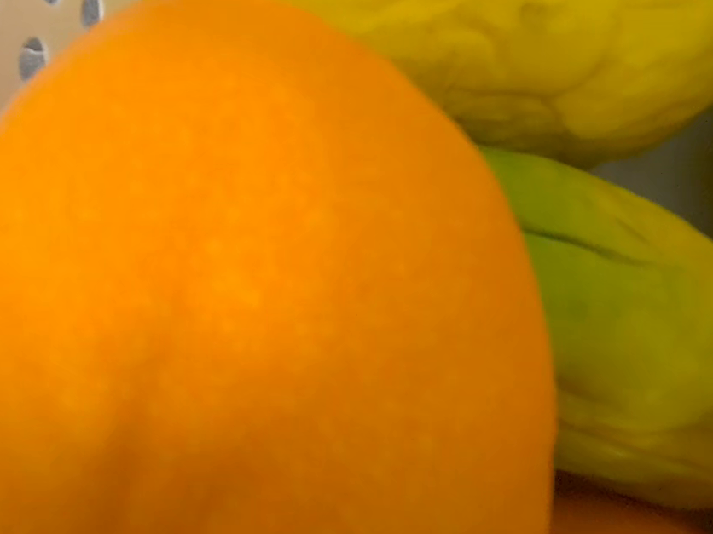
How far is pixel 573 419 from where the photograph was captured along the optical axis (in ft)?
0.371

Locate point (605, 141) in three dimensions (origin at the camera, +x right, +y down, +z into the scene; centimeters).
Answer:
(4.5, -2.2, 12.4)

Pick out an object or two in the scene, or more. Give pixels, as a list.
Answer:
- orange mango (237, 336)

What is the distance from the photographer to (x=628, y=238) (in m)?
0.115

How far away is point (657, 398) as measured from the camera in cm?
11.3

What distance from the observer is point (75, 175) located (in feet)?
0.187

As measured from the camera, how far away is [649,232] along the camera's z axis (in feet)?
0.382

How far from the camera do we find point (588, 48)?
11.2cm

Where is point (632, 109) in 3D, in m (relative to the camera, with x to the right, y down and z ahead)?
(0.047, -0.027, 0.119)

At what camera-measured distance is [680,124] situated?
0.415 feet

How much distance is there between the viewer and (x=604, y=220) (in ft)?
0.376
